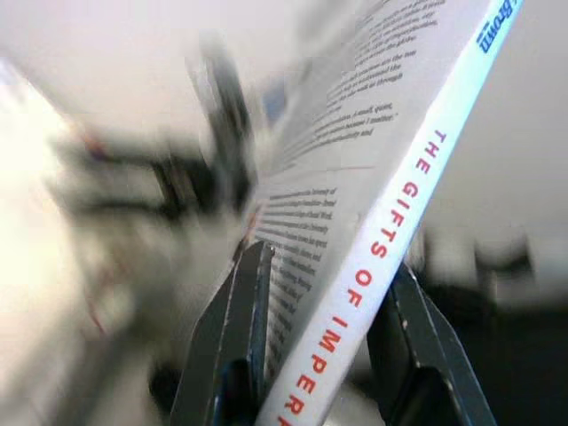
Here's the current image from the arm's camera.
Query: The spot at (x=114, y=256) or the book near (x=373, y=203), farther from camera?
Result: The spot at (x=114, y=256).
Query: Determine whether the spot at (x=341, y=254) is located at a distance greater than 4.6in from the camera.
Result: No.
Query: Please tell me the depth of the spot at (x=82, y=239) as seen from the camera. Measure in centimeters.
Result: Approximately 32.2cm.
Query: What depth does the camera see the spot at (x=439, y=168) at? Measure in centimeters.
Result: Approximately 7.1cm.
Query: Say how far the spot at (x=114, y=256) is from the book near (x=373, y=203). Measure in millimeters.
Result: Approximately 328mm.
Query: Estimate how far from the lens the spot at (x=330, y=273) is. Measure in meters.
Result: Approximately 0.070m.
